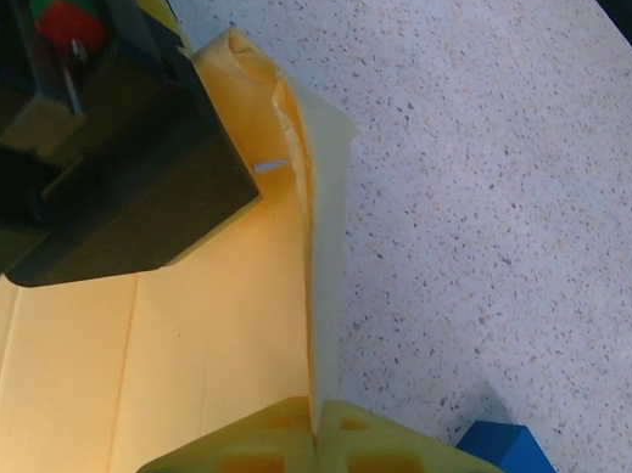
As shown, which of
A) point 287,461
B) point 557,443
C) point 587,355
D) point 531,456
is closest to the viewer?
point 287,461

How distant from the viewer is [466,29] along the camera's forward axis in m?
0.324

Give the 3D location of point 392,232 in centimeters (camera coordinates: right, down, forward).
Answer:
(4.0, -0.2, 25.3)

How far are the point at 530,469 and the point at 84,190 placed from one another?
0.223m

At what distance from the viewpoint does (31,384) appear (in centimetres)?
15.8

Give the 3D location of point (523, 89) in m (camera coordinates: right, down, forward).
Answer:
(0.145, -0.103, 0.337)

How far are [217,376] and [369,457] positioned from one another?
11.5 cm

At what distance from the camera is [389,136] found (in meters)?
0.268

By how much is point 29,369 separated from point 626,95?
463 millimetres

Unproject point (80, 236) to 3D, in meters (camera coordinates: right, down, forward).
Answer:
(-0.048, 0.000, 0.097)

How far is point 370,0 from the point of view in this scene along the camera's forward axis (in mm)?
288

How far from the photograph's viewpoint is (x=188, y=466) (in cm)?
6.5

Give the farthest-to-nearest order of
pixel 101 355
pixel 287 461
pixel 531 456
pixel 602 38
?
pixel 602 38
pixel 531 456
pixel 101 355
pixel 287 461

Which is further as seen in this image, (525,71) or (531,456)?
(525,71)

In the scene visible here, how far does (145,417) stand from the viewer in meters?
0.170

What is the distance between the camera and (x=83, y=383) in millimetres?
165

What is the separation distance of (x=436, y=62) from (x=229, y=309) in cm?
21.4

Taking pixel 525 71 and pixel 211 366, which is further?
pixel 525 71

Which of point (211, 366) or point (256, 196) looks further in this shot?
point (211, 366)

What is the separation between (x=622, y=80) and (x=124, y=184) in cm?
44.9

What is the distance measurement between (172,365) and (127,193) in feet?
0.334

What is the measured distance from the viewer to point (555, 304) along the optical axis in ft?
0.982

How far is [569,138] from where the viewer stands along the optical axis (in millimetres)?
349
